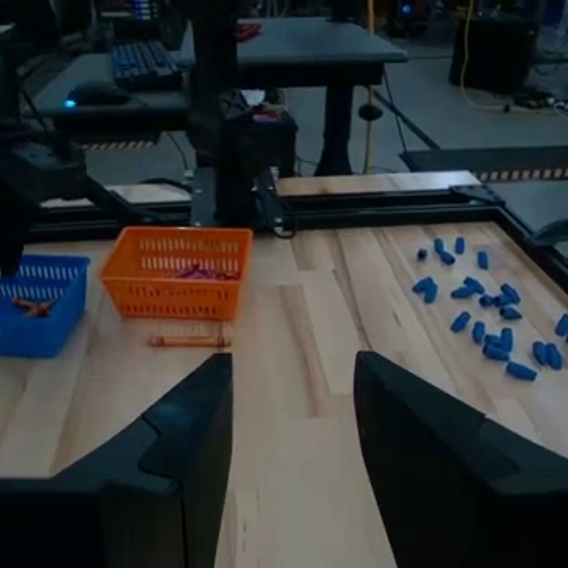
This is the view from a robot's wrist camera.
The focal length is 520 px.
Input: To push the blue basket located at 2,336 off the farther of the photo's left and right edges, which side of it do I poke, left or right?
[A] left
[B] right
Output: [A] left
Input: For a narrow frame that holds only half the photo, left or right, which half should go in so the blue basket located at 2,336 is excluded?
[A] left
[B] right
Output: [B] right
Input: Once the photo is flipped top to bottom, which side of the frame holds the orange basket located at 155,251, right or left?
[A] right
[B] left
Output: [B] left
